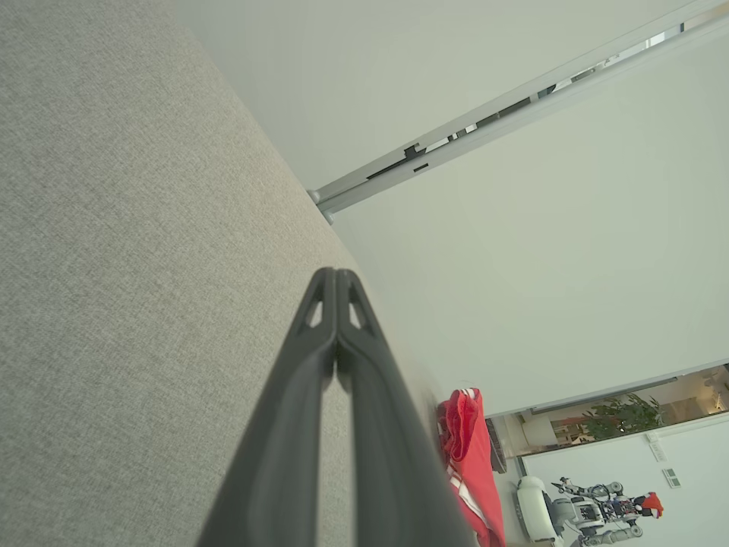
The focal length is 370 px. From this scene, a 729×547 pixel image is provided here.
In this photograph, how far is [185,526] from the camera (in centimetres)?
18.7

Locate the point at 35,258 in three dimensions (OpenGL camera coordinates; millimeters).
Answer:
(-152, 7, -153)

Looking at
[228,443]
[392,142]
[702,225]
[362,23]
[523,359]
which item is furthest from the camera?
[523,359]

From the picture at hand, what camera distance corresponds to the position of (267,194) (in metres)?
0.368

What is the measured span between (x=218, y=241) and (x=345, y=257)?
0.274 meters

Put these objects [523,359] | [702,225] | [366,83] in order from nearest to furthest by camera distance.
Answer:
[366,83], [702,225], [523,359]

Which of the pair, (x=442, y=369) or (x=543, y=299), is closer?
(x=543, y=299)

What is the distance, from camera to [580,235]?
968 mm

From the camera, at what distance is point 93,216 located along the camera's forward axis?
0.184 meters

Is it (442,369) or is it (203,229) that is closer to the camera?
(203,229)

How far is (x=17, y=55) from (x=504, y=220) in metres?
0.935

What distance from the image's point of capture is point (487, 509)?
0.559 metres

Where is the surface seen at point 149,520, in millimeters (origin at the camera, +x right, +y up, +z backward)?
(-105, -122, -171)

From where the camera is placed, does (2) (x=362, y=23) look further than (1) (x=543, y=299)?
No

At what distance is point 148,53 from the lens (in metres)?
0.275

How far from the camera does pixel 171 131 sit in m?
0.263

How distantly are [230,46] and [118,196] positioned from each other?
2.062 feet

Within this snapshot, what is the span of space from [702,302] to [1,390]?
144.0 cm

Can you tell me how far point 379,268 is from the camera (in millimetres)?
1043

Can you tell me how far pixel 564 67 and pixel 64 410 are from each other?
0.885 meters

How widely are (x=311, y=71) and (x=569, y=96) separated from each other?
51.4cm

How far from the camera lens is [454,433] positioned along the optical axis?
1.851ft

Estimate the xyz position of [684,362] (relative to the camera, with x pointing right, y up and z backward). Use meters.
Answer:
(0.996, -0.278, -1.240)
